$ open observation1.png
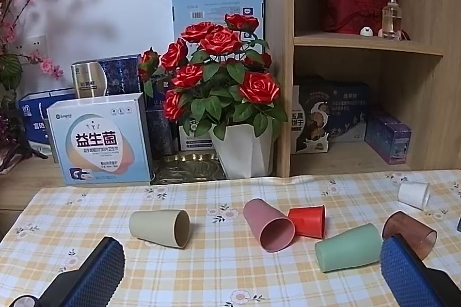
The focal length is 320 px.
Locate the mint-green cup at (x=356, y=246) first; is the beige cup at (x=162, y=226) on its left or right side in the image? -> left
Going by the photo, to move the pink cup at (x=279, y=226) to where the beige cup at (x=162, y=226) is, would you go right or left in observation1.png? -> left
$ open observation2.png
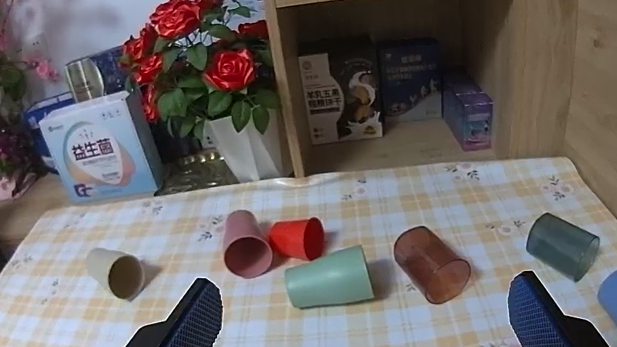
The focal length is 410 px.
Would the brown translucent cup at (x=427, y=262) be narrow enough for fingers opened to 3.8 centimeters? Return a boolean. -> False
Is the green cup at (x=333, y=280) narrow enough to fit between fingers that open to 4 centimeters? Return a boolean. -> False
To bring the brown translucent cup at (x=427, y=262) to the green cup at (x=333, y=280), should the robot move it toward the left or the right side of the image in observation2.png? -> left
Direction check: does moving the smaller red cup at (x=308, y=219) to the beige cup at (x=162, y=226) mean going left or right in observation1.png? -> left
